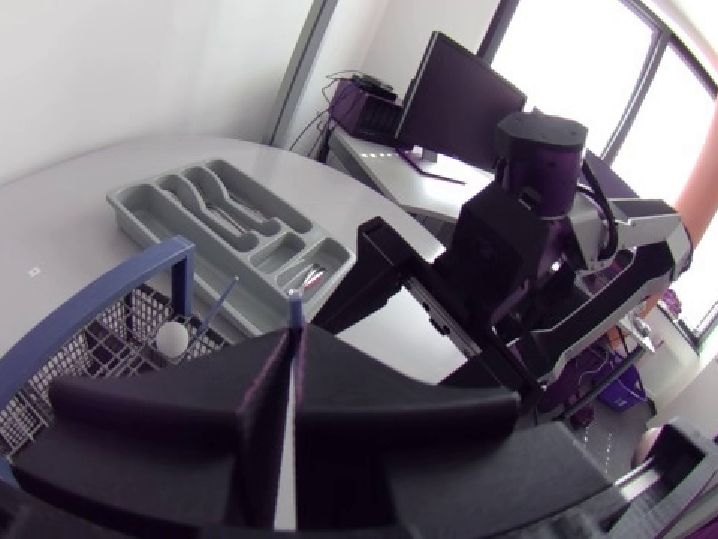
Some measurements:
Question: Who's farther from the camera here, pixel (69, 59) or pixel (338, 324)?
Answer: pixel (69, 59)

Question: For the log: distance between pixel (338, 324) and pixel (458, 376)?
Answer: roughly 0.080 meters

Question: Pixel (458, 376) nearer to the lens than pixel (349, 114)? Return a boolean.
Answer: true

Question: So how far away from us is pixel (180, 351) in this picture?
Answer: roughly 0.240 meters

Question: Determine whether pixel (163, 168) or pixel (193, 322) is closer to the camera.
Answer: pixel (193, 322)

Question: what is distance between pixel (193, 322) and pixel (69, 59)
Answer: roughly 0.589 meters

